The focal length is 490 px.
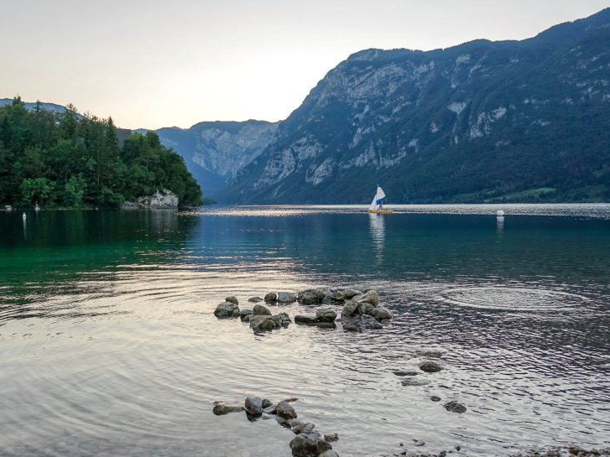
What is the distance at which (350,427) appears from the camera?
14.3 metres

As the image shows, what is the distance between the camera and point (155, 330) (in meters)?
24.8

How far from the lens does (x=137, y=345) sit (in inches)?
873

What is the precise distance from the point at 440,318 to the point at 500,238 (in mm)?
57899

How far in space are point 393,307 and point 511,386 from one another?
1325 cm

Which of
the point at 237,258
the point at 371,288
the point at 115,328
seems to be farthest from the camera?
the point at 237,258

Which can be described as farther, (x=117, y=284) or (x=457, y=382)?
(x=117, y=284)

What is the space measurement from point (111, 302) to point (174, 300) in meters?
3.99

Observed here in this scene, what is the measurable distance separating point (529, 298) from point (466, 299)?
14.8ft

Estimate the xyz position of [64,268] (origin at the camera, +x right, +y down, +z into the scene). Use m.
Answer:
(-22.96, 3.86, 46.17)

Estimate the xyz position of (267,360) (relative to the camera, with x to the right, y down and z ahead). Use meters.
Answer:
(-1.57, 5.43, 20.42)

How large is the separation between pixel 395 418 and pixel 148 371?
31.3 feet

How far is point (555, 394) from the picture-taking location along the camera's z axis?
16.9 metres

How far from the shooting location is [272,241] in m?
79.0

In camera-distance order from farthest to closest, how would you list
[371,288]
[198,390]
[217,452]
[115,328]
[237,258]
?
[237,258] > [371,288] > [115,328] > [198,390] > [217,452]

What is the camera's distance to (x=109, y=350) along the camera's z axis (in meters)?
21.3

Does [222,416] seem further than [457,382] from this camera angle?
No

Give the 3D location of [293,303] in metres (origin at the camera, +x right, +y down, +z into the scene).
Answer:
(-0.79, 4.88, 31.96)

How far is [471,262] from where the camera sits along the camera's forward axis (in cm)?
5219

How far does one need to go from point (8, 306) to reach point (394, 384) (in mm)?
24229

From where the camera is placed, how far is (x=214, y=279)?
41.1 metres

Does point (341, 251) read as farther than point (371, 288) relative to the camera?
Yes

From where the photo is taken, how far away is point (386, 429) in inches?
556
